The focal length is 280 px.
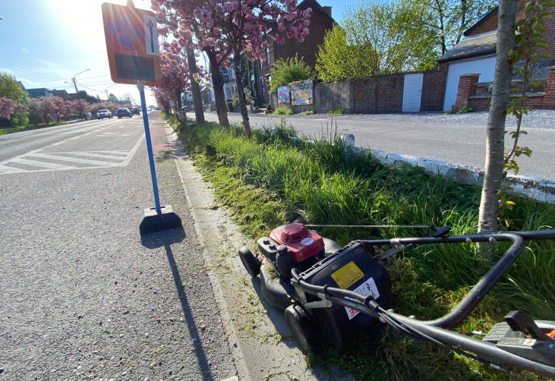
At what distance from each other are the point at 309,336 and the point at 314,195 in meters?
1.81

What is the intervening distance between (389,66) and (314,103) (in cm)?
620

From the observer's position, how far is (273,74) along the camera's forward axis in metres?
29.1

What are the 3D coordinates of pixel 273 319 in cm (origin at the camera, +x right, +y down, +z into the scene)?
(-3, 105, 226)

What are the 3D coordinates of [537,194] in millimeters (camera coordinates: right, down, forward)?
(2151, 35, 2299)

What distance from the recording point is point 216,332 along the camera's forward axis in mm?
2187

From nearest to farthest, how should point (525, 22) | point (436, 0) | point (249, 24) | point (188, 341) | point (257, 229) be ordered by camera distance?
point (525, 22), point (188, 341), point (257, 229), point (249, 24), point (436, 0)

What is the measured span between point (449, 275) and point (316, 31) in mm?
36048

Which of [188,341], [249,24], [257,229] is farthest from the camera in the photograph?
[249,24]

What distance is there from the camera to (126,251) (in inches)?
136

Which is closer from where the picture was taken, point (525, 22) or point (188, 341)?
point (525, 22)

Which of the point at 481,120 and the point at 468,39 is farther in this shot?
the point at 468,39

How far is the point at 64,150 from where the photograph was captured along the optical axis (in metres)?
11.9

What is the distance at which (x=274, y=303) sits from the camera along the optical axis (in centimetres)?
228

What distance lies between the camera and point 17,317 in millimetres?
2420

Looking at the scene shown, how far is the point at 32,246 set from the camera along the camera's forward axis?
3.68 m

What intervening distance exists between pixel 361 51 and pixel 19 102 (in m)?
55.4

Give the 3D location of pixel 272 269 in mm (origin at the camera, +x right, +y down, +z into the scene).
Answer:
(-39, 682, 2419)

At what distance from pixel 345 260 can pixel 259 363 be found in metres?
0.94

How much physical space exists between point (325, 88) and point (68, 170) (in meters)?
18.6

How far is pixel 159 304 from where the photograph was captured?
8.17 feet

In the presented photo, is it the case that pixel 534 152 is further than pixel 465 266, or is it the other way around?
pixel 534 152

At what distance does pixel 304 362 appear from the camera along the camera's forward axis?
6.13 ft
